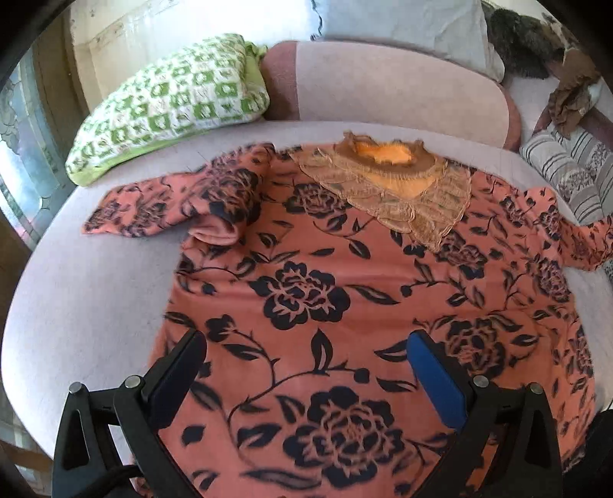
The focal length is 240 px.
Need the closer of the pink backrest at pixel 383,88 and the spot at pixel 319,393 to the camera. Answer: spot at pixel 319,393
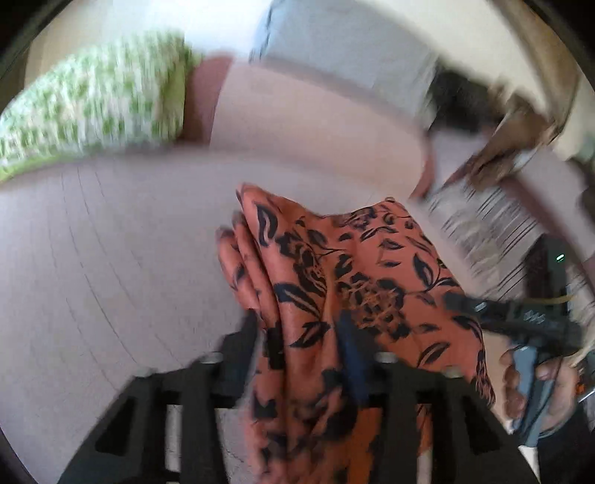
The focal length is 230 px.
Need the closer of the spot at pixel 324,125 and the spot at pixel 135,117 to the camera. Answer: spot at pixel 135,117
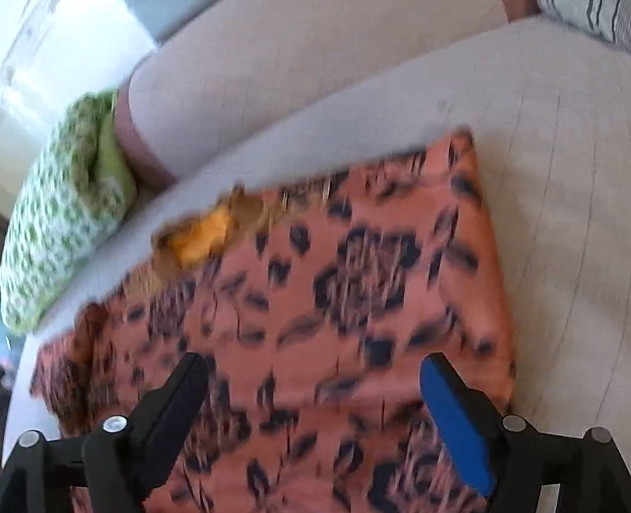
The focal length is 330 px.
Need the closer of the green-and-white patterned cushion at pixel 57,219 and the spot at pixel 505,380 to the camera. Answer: spot at pixel 505,380
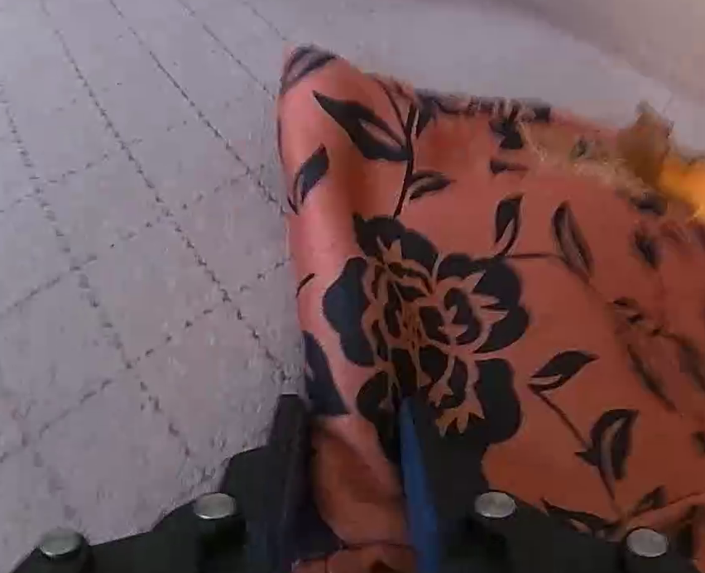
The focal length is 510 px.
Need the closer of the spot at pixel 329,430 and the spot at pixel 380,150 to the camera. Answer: spot at pixel 329,430
